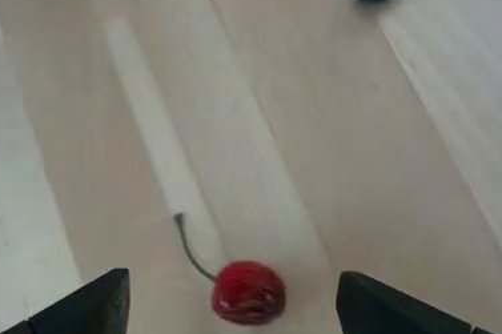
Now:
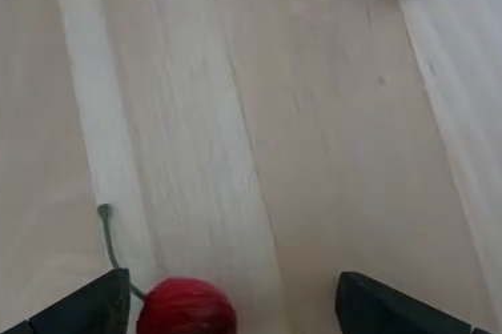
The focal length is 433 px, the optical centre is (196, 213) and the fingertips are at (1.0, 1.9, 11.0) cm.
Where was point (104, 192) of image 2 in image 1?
[176, 204]
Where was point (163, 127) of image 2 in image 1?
[212, 151]
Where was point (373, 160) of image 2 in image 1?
[380, 149]
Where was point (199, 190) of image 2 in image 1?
[247, 193]
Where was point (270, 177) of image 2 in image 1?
[302, 177]
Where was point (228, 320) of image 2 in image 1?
[279, 288]
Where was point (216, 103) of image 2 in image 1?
[250, 128]
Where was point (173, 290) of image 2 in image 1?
[235, 270]
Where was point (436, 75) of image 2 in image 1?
[417, 70]
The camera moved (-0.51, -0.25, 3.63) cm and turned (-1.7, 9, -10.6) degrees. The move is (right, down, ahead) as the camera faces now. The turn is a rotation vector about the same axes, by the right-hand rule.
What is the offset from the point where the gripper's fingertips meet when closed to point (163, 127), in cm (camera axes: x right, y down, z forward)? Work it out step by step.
Match in image 1: (212, 151)
Lens distortion: small, but there's too little parallax to triangulate reliably
Depth ≈ 12.2 cm
Right of the camera = (x − centre x) × depth / focal length = (163 − 196) × 12.2 / 433 = -0.9 cm
Down from the camera = (y − centre y) × depth / focal length = (127 − 213) × 12.2 / 433 = -2.4 cm
Offset = (right, down, depth) − fingertips = (-0.9, -2.4, 12.2) − (1.0, 1.9, 11.0) = (-1.9, -4.3, 1.2) cm
Between the fingers? no
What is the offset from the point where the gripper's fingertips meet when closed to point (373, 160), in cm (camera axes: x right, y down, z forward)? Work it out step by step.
Match in image 1: (380, 149)
Lens distortion: small
With the camera's turn undone = (380, 149) rotated by (1.7, -9, 10.6) degrees = (314, 167)
Disparity in x = 314 − 373 = -59 px
Pixels from centre = 314 − 196 = 118 px
Depth = (focal length × move right − pixels from centre × move ahead) / disparity = (433 × (-0.51) − 118 × 3.63) / (-59) = (-220.83 − 428.34) / (-59) = -649.17 / (-59) = 11.0 cm
Right of the camera = (x − centre x) × depth / focal length = (373 − 196) × 11.0 / 433 = 4.5 cm
Down from the camera = (y − centre y) × depth / focal length = (160 − 213) × 11.0 / 433 = -1.3 cm
Offset = (right, down, depth) − fingertips = (4.5, -1.3, 11.0) − (1.0, 1.9, 11.0) = (3.5, -3.2, 0.0) cm
Between the fingers? no
